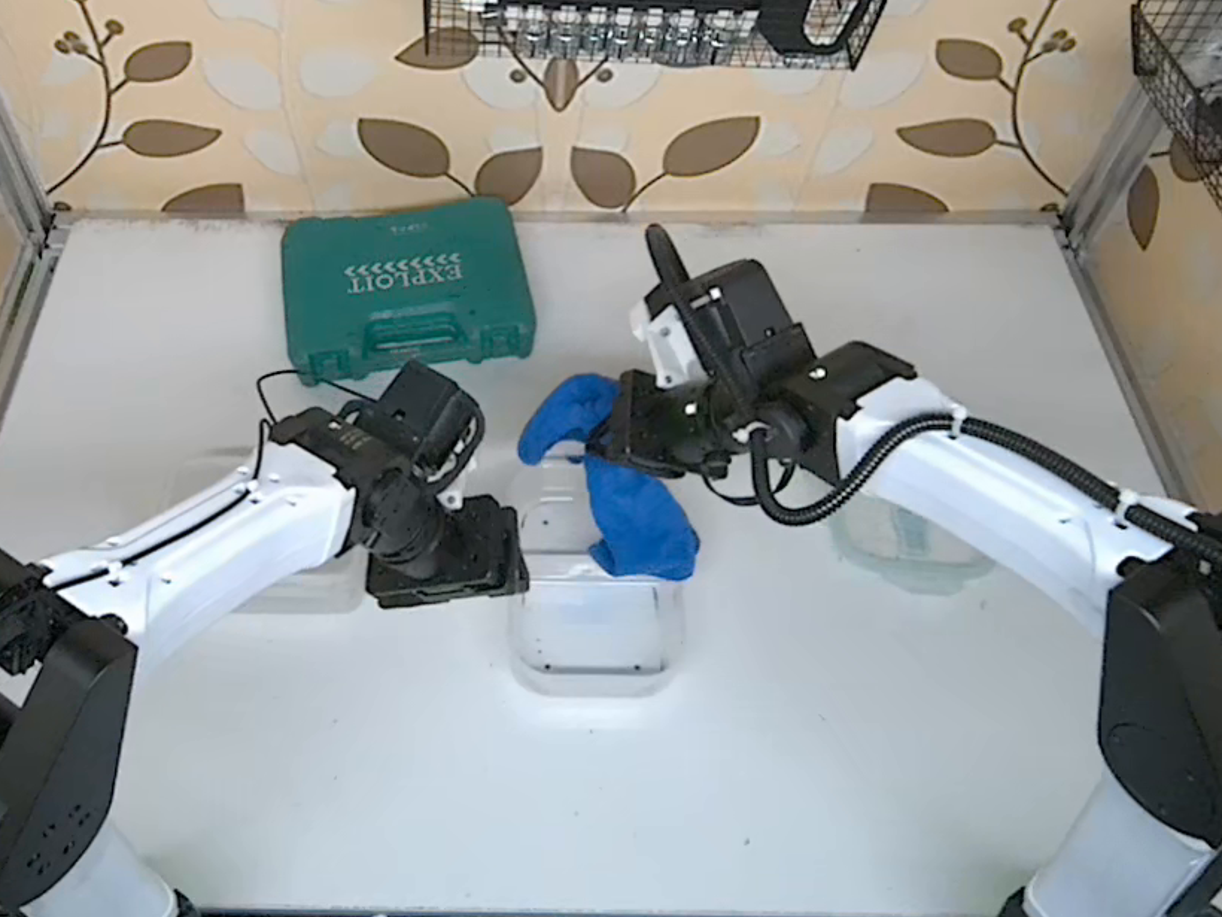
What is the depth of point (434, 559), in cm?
75.7
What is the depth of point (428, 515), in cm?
74.4
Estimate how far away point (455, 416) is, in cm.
73.2
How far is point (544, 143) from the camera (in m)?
1.189
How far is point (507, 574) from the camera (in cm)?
77.7
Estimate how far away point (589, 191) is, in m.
1.251
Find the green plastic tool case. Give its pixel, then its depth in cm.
(422, 285), 110.2 cm
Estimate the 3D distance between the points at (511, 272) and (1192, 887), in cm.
75.2
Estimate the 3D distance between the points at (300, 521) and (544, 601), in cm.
41.0
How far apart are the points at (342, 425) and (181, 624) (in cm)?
17.9
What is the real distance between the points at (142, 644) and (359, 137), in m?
0.786
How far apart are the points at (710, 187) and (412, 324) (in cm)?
38.6
